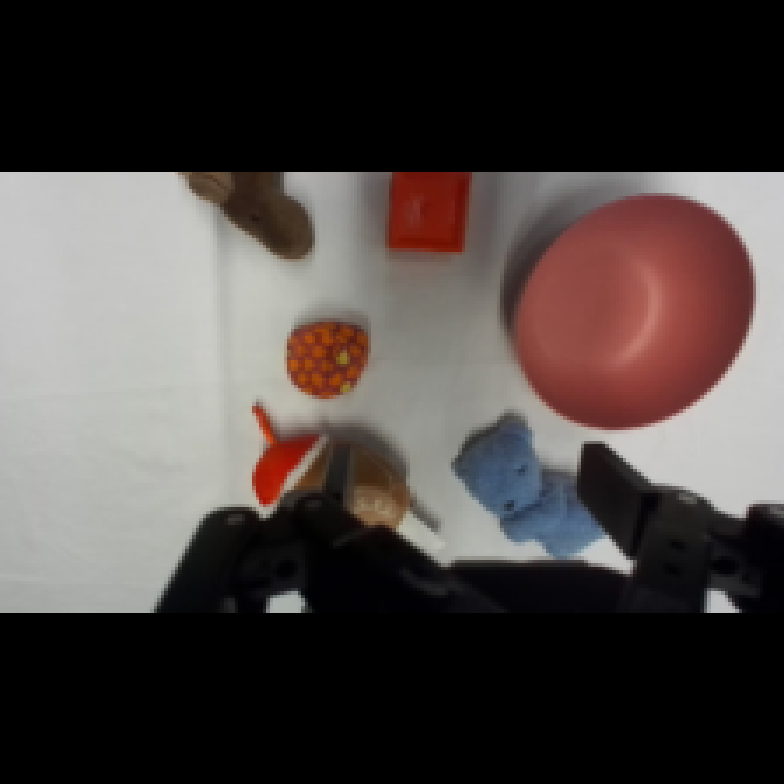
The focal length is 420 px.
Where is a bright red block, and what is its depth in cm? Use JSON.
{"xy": [428, 211], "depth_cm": 30.2}
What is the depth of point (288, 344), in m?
0.348
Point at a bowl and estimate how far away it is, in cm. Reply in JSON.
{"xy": [642, 306], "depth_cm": 36.5}
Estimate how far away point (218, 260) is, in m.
0.357
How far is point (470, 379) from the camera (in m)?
0.390
